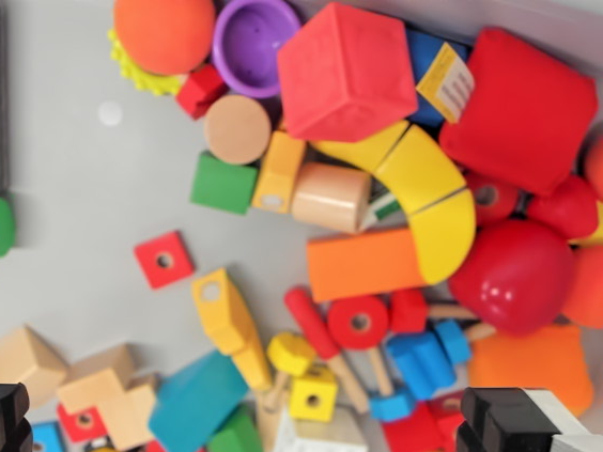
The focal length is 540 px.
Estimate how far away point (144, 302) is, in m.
0.421
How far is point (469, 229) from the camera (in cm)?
35.5
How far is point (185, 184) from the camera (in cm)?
39.8
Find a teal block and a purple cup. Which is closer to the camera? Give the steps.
Teal block: at (200, 395), depth: about 40.7 cm
Purple cup: at (252, 27), depth: about 35.9 cm
Depths: 35.9 < 40.7
Answer: purple cup
